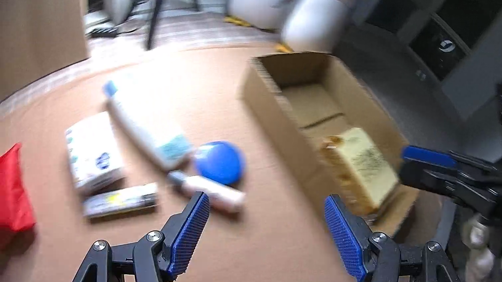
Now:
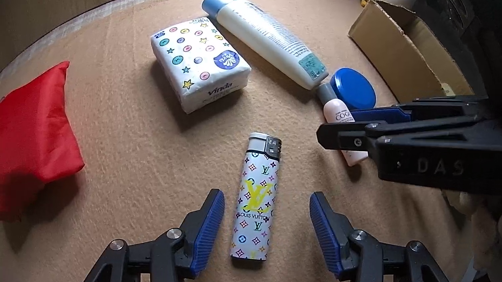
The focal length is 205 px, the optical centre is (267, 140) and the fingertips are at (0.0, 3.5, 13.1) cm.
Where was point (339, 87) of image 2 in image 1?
[201, 163]
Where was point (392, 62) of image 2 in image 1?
[271, 124]
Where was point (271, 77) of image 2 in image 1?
[143, 160]
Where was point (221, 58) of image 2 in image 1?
[100, 160]
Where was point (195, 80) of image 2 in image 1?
[83, 177]
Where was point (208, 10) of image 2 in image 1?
[108, 95]
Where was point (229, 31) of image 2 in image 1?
[116, 120]
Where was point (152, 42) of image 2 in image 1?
[65, 136]
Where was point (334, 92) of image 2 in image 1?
[196, 168]
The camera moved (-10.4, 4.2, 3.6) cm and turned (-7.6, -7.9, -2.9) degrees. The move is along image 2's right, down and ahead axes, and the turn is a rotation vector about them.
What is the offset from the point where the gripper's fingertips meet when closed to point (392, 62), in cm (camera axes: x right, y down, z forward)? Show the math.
Match in image 1: (271, 124)
Lens distortion: too large to triangulate
Depth ~ 19.1 cm
Right of the camera ~ 14.3 cm
Down from the camera ~ -8.9 cm
Offset = (right, down, depth) - fingertips = (14.3, -8.9, 19.1) - (0.0, 3.5, 13.1) = (14.3, -12.4, 6.0) cm
Is that point where the fingertips would close? no
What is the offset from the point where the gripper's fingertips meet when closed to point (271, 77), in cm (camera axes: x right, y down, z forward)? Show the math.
Match in image 1: (143, 160)
Lens distortion: too large to triangulate
Depth ~ 16.9 cm
Right of the camera ~ 0.3 cm
Down from the camera ~ -5.4 cm
Offset = (right, down, depth) - fingertips = (0.3, -5.4, 16.9) - (0.0, 3.5, 13.1) = (0.3, -8.9, 3.8) cm
Is that point where the fingertips would close? no
